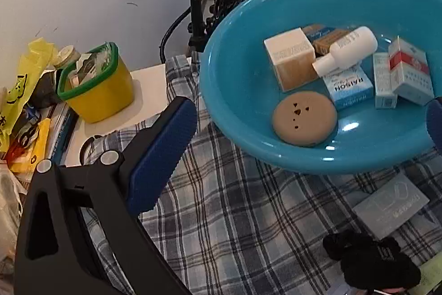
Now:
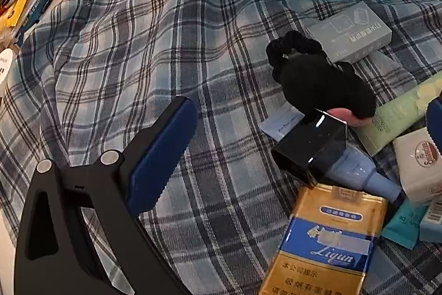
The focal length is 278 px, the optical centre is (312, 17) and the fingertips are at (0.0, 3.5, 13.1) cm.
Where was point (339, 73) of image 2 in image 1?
[392, 264]
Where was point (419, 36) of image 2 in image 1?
out of view
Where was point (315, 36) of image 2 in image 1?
[362, 217]
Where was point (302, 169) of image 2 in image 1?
out of view
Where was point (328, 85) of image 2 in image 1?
[383, 276]
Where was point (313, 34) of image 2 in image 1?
[359, 215]
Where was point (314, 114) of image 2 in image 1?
out of view
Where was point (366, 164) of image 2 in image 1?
out of view
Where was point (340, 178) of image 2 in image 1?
out of view
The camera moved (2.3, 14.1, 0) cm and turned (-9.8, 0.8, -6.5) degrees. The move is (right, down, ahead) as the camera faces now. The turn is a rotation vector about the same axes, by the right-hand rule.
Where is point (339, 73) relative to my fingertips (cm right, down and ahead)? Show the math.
Same point in image 1: (392, 264)
Lens distortion: too large to triangulate
Depth ≈ 18.2 cm
Right of the camera = (x - centre x) · depth / focal length = (339 - 312) · 18.2 / 278 = 1.8 cm
Down from the camera = (y - centre y) · depth / focal length = (73 - 17) · 18.2 / 278 = 3.7 cm
Offset = (right, down, depth) - fingertips = (1.8, 3.7, 18.2) - (0.0, 3.5, 13.1) = (1.8, 0.2, 5.1) cm
Would the fingertips close on that exact spot? no
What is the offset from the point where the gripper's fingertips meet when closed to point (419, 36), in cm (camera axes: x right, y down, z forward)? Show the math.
Same point in image 1: out of view, so can't triangulate
Depth ≈ 26.5 cm
Right of the camera ≈ 10.8 cm
Down from the camera ≈ 1.9 cm
Offset = (right, down, depth) - fingertips = (10.8, 1.9, 26.5) - (0.0, 3.5, 13.1) = (10.8, -1.6, 13.4) cm
Would the fingertips close on that exact spot? no
